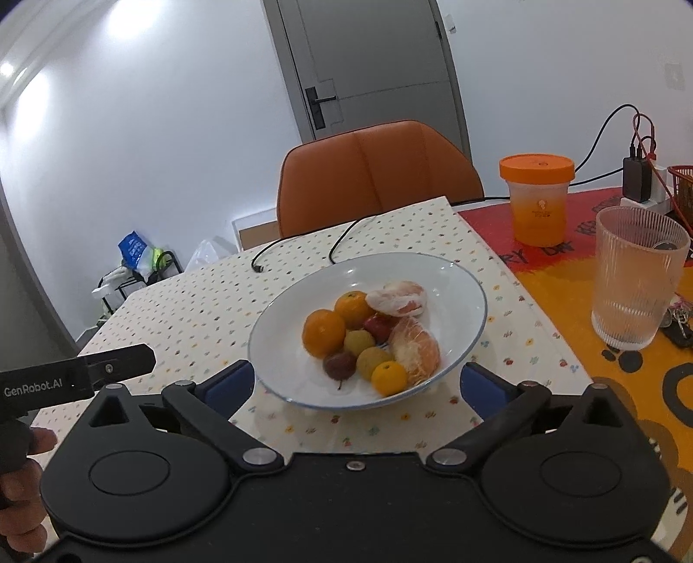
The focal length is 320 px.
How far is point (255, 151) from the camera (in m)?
1.601
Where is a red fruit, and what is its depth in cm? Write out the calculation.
Location: (378, 326)
Opposite edges: (366, 320), (391, 333)
Apparent span = sqrt((391 - 366)^2 + (333 - 320)^2) = 28 px
Real span ≈ 2.4 cm
Depth = focal length * real span / apparent span = 320 * 2.4 / 28 = 27.4 cm
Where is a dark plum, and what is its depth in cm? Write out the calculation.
Location: (339, 365)
Opposite edges: (335, 354), (347, 379)
Apparent span = sqrt((347 - 335)^2 + (379 - 354)^2) = 28 px
Real span ≈ 2.2 cm
Depth = focal length * real span / apparent span = 320 * 2.2 / 28 = 25.1 cm
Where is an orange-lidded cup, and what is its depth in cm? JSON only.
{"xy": [537, 199], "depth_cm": 33.8}
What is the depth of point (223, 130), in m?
1.524
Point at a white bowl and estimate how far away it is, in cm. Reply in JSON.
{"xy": [459, 277], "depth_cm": 29.0}
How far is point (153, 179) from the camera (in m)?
1.608
